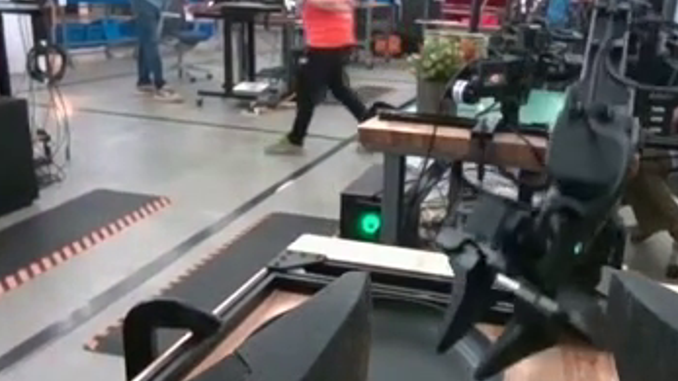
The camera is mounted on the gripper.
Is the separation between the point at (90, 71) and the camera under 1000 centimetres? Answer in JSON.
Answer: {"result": true}
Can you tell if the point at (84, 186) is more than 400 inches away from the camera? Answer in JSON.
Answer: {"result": false}
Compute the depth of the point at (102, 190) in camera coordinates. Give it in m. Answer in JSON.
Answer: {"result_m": 3.748}
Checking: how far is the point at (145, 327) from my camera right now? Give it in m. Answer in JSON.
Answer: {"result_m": 0.681}
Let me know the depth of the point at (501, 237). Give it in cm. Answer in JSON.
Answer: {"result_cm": 48.6}
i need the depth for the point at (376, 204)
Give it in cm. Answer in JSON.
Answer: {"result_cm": 220.8}
